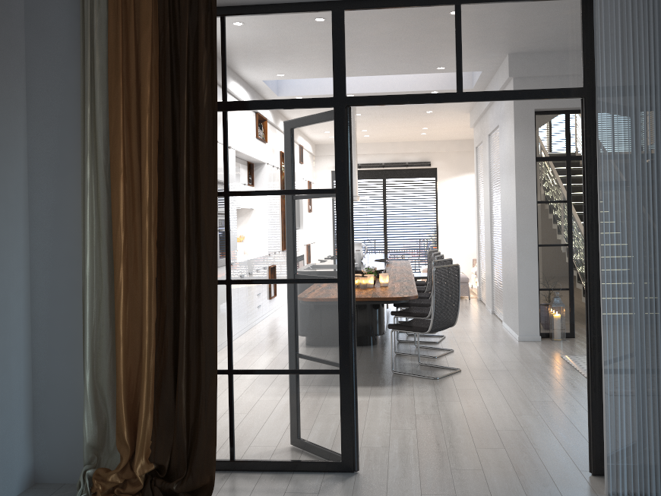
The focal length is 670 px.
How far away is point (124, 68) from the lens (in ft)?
12.1

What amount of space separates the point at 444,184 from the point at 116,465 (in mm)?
13283

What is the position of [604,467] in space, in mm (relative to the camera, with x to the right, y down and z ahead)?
(1511, 1209, 3749)

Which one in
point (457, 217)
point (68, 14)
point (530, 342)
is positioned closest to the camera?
point (68, 14)

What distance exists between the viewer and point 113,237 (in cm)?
365

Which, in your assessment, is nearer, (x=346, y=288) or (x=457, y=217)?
(x=346, y=288)

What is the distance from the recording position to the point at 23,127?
12.4 ft

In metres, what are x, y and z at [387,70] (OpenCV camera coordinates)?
(0.32, -1.01, 3.80)

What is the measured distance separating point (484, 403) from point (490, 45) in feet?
9.25

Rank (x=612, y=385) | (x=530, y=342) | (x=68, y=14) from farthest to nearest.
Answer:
(x=530, y=342) → (x=68, y=14) → (x=612, y=385)

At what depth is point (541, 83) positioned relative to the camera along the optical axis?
12.2ft

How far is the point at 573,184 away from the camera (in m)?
12.0

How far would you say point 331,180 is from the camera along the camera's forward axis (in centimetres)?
385

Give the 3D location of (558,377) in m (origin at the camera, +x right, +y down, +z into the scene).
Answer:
(2.04, 1.16, 6.04)

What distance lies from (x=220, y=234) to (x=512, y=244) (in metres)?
5.09

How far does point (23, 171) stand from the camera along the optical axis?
3.77m

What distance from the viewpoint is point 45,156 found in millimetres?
3795

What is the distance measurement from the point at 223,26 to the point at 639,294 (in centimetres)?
272

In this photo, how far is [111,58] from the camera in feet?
12.0

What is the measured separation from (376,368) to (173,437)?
329 cm

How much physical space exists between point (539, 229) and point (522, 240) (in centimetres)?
33

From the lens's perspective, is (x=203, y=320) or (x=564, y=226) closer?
(x=203, y=320)
